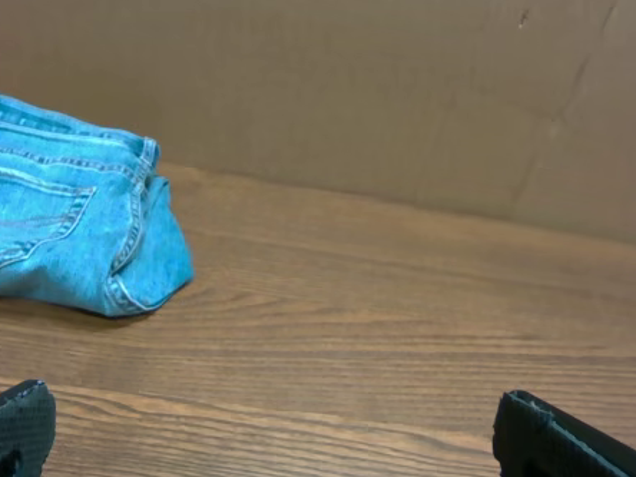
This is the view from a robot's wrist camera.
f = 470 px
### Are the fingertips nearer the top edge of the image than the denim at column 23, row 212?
no

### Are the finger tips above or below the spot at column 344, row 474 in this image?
above

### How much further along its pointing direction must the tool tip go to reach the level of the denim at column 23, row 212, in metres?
approximately 0.270 m

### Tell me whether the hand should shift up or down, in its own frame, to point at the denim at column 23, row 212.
down

